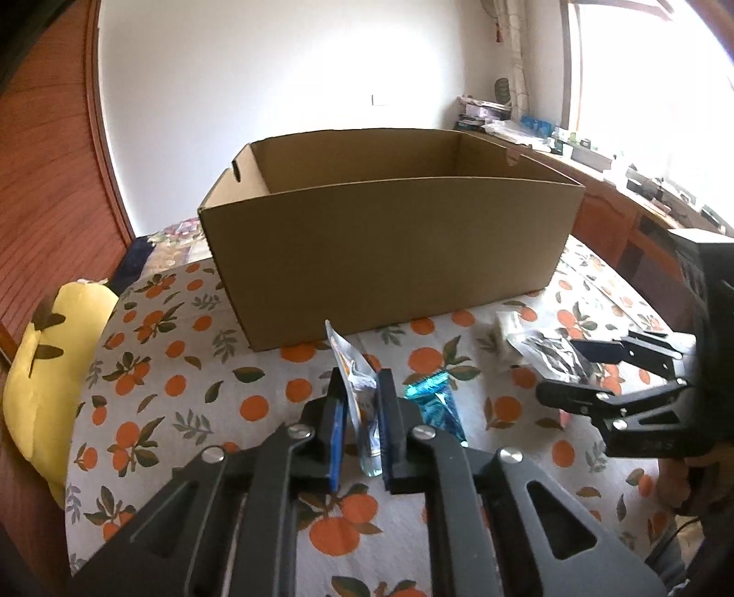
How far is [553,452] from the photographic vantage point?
13.8 cm

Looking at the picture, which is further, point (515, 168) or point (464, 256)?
point (515, 168)

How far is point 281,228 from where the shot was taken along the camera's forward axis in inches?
5.77

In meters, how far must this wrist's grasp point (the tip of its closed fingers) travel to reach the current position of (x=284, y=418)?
0.077

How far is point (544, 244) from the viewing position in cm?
21.6

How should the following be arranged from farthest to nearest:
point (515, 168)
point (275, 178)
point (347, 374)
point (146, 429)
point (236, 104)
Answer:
point (236, 104) > point (275, 178) > point (515, 168) > point (146, 429) > point (347, 374)

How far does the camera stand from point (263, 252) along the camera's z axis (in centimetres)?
15.4

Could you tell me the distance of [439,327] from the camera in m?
0.229

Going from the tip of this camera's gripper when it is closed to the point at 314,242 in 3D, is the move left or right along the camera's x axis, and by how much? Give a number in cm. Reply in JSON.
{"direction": "left", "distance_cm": 2.9}

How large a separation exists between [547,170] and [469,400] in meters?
0.238

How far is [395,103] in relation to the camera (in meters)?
1.609

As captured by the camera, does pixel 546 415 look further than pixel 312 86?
No

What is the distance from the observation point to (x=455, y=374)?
0.194 meters

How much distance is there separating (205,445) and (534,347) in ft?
0.794

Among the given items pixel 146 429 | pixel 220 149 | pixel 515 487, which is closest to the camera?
pixel 515 487

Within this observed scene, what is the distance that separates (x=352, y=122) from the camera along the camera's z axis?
5.368 feet

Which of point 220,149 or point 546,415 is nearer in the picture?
point 546,415

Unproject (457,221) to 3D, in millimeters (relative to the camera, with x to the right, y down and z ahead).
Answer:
(61, -55, 174)

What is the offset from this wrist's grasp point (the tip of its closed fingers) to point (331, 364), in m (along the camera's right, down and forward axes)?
(-0.024, 0.009, 0.072)

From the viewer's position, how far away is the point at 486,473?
64 mm

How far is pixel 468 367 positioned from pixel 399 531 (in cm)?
12.6

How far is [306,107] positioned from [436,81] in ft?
3.198

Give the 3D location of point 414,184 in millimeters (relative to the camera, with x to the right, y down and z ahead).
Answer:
(29, -68, 148)

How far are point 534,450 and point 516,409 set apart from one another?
3.4 centimetres

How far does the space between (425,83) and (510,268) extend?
2.070 meters

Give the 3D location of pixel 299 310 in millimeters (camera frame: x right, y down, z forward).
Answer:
(-45, 4, 191)

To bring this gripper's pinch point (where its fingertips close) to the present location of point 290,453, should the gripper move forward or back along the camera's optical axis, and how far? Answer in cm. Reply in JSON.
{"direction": "back", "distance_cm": 6.3}
